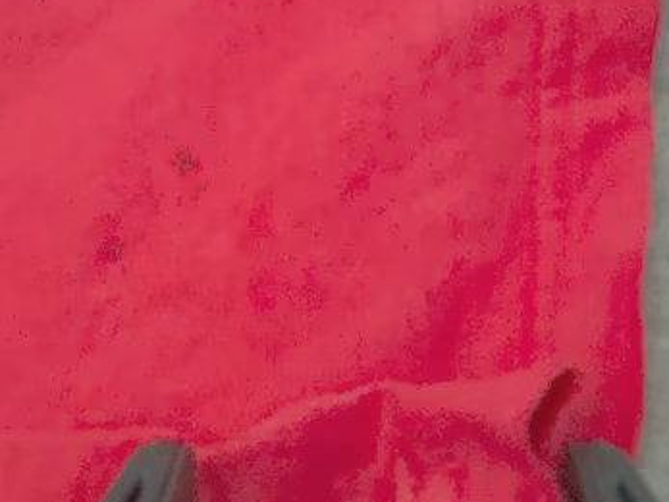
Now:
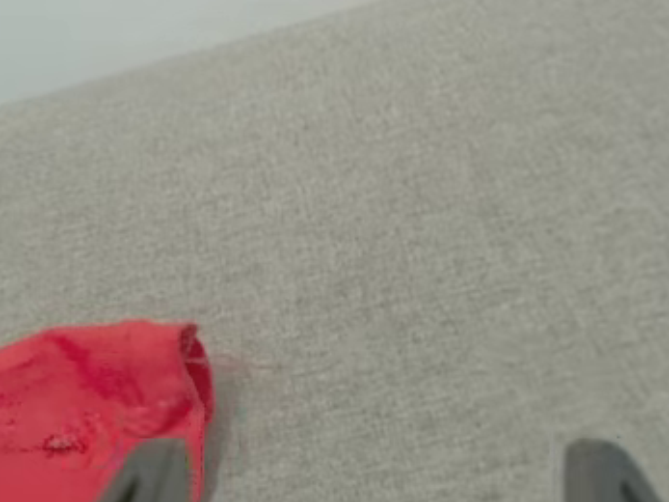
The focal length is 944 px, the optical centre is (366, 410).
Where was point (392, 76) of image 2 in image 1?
out of view
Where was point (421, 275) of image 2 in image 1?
out of view
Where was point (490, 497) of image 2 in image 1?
out of view
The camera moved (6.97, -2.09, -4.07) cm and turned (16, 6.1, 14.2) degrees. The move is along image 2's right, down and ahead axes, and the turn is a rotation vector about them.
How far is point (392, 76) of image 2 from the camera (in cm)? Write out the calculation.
Same point in image 1: out of view, so can't triangulate
Estimated depth ≈ 30.1 cm
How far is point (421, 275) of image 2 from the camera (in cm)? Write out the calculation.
Same point in image 1: out of view, so can't triangulate
Estimated depth ≈ 22.0 cm
